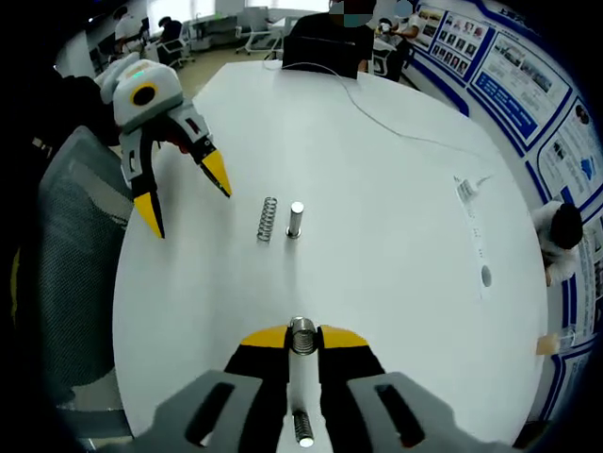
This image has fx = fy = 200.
> Could you estimate how far the surface at (411, 156) is from the camera? [mm]
It's roughly 324 mm from the lens.
> Does the held spring at (301, 337) lie farther from the camera than the surface at (352, 159)? (Y/N)
N
> How much farther from the camera is the surface at (372, 79) than the surface at (412, 317)? [mm]
Something like 271 mm.
